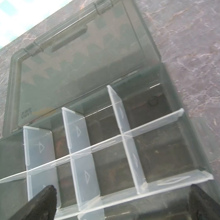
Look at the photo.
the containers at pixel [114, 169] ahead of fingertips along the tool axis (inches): 3.7
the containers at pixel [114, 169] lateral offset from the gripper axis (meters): left: 0.010
